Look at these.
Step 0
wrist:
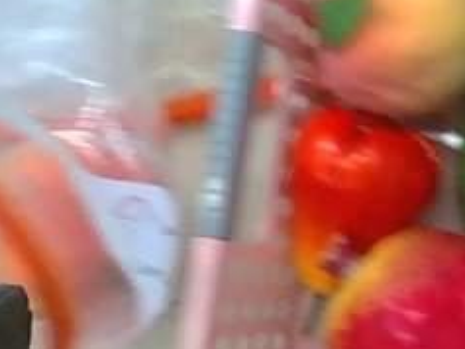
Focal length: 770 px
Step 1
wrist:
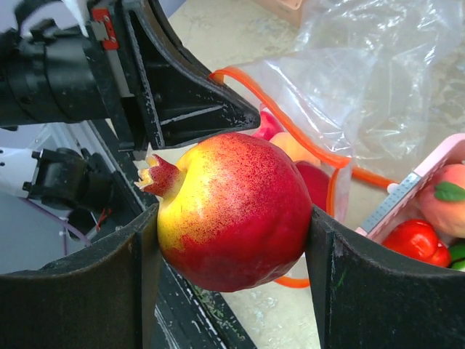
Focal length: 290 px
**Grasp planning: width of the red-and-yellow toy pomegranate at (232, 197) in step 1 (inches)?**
2.5 inches.

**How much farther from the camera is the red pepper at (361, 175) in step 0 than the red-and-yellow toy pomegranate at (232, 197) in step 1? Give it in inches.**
7.2 inches.

